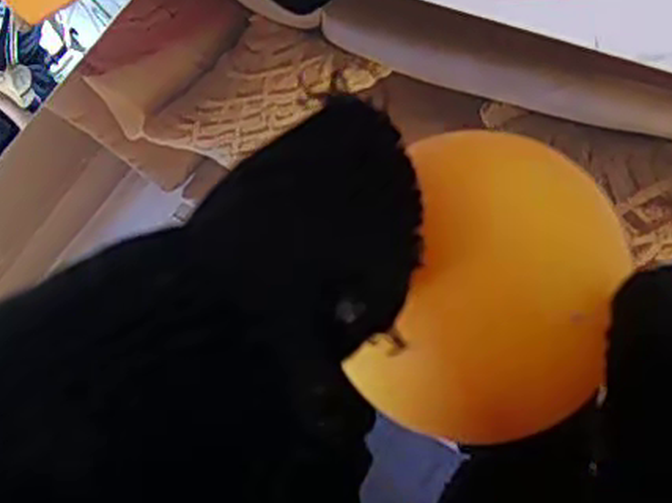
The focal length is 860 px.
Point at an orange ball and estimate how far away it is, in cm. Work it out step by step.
Location: (480, 371)
Endpoints: (455, 439), (542, 143)
Apparent size = √((542 - 455)² + (439 - 143)²) = 309 px
Real size ≈ 4.2 cm
Distance from the camera = focal length × real size / apparent size = 860 × 4.2 / 309 = 11.7 cm
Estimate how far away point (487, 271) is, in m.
0.110
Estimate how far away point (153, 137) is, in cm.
93.0
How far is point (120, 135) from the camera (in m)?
0.939
